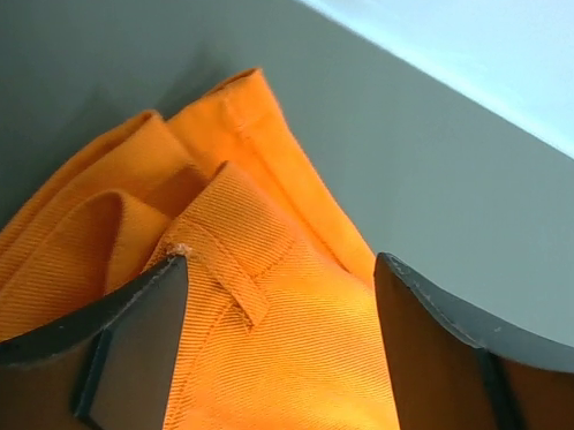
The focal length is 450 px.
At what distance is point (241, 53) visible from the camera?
0.19m

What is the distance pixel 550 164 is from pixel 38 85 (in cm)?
43.5

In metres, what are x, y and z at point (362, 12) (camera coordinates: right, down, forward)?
(0.040, -0.107, 0.235)

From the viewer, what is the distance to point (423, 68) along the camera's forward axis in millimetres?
285

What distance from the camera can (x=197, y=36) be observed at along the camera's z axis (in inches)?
7.06

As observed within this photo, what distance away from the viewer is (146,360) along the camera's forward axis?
10.5 cm

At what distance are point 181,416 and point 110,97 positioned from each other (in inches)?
4.55

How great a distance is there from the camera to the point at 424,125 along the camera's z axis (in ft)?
0.94

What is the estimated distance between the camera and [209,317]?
16.5 cm

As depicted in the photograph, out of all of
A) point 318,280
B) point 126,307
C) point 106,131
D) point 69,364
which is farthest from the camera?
point 318,280

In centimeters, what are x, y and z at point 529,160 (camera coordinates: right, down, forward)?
(21.2, -4.7, 39.5)

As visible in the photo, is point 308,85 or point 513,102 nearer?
point 308,85

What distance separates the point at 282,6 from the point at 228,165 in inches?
3.61

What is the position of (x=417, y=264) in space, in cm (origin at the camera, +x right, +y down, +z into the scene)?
(8.3, 3.1, 28.7)

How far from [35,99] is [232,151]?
0.244ft

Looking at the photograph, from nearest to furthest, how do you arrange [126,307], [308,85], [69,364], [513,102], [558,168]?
[69,364], [126,307], [308,85], [513,102], [558,168]

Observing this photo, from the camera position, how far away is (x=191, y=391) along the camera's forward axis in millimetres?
160

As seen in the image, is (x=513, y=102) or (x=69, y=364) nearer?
(x=69, y=364)

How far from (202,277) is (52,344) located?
0.278 feet

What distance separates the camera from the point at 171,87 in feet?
0.57

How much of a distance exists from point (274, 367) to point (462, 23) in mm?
202

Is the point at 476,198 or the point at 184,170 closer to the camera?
the point at 184,170

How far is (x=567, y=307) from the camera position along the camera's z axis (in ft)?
1.53
